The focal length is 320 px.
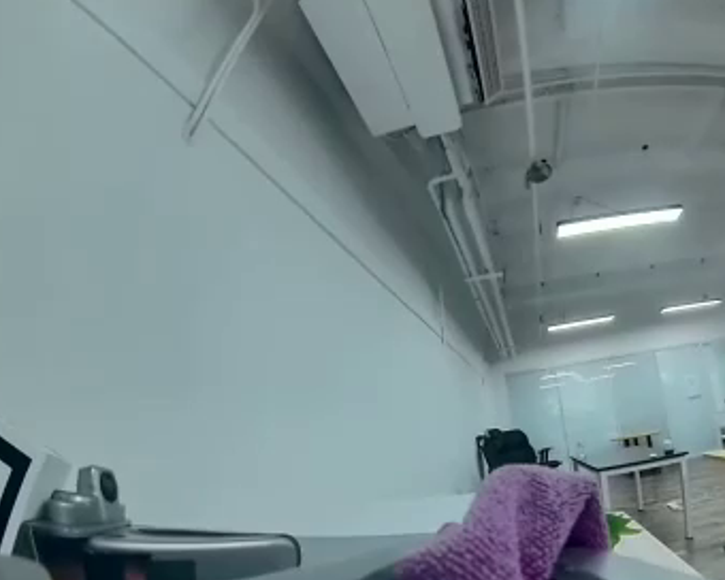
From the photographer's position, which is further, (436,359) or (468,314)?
(468,314)

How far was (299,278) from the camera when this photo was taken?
4.451 feet

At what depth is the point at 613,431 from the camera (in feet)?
11.567

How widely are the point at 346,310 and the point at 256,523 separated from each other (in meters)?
1.023

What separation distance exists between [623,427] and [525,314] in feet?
8.243

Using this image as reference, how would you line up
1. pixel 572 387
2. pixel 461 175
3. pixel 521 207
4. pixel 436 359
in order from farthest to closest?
pixel 572 387
pixel 521 207
pixel 436 359
pixel 461 175

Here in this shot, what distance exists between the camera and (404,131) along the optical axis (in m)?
1.969

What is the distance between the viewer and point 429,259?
10.590ft

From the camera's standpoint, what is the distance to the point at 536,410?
4.305 metres

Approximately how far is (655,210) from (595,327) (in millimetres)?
2795

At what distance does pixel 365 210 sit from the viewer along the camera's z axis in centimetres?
211.7

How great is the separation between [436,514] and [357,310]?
50.37 inches

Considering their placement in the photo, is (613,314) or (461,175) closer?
(461,175)

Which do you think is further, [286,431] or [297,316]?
[297,316]

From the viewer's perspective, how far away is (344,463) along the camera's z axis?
1231 mm

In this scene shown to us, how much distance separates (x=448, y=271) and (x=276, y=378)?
3.101 metres

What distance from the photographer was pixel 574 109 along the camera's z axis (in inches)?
90.07

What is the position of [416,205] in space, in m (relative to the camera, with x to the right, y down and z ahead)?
(0.478, -0.798, 3.080)

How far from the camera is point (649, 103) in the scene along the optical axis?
6.505ft

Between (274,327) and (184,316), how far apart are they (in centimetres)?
34.0

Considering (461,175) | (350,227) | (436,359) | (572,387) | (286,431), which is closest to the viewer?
(286,431)

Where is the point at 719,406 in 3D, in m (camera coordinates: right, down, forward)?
(5.339, 1.454, 2.678)

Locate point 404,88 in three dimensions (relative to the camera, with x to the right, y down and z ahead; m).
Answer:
(0.155, -1.065, 1.666)
